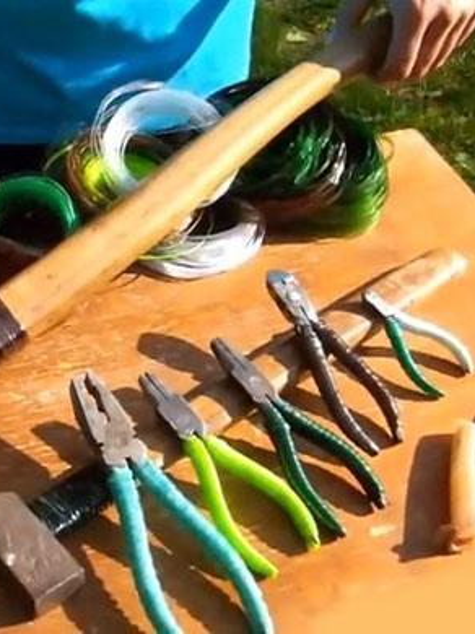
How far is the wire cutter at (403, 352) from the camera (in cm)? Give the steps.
Edges: (364, 292), (443, 395)
Physical span parallel to the image plane: about 10.3 cm
Span in the image = sqrt((443 - 364)^2 + (395 - 292)^2) = 130 px
Focal length: about 1610 px
Depth = focal length * physical span / span in the image = 1610 * 10.3 / 130 = 127.6 cm
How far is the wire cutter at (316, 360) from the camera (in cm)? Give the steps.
Edges: (267, 272), (397, 443)
Physical span parallel to the image plane: about 16.5 cm
Span in the image = sqrt((397 - 267)^2 + (443 - 272)^2) = 215 px
Depth = focal length * physical span / span in the image = 1610 * 16.5 / 215 = 123.6 cm
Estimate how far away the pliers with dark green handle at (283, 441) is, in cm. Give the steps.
Edges: (214, 355), (340, 522)
Physical span parallel to the image plane: about 15.3 cm
Span in the image = sqrt((340 - 214)^2 + (522 - 355)^2) = 209 px
Depth = focal length * physical span / span in the image = 1610 * 15.3 / 209 = 117.9 cm
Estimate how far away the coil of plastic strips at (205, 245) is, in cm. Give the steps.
Edges: (164, 278), (254, 207)
Physical span parallel to the image plane: about 9.6 cm
Span in the image = sqrt((254 - 164)^2 + (278 - 207)^2) = 115 px
Depth = focal length * physical span / span in the image = 1610 * 9.6 / 115 = 134.4 cm
